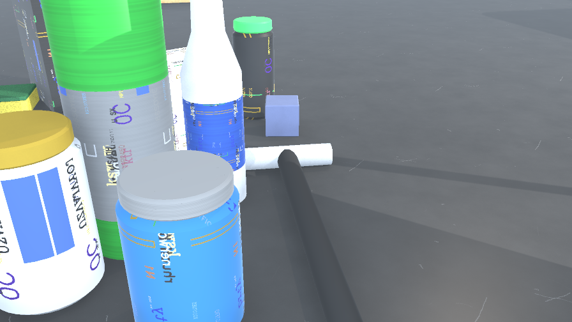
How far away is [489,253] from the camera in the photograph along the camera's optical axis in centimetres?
44.4

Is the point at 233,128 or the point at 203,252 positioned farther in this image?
the point at 233,128

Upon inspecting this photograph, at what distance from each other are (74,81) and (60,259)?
0.132 meters

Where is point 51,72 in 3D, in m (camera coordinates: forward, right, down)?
(0.743, -0.356, -0.134)

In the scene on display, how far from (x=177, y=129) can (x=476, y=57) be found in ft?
2.523

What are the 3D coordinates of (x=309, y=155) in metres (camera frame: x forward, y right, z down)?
(0.589, 0.029, -0.007)

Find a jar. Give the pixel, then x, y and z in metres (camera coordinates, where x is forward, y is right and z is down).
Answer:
[255,62], at (0.704, -0.044, -0.141)

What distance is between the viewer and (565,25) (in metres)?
1.443

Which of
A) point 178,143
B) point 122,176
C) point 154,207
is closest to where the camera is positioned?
point 154,207

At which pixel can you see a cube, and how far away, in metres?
(281,115), 0.674 metres

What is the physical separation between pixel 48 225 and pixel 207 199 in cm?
13.0

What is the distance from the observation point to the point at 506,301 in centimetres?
38.7

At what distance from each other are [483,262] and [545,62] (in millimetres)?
793

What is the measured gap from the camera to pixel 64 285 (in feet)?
1.205

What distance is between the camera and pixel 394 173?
587 mm

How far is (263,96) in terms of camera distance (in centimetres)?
72.9

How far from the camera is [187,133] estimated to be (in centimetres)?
49.2

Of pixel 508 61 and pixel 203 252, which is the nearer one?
pixel 203 252

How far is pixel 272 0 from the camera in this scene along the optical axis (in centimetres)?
193.2
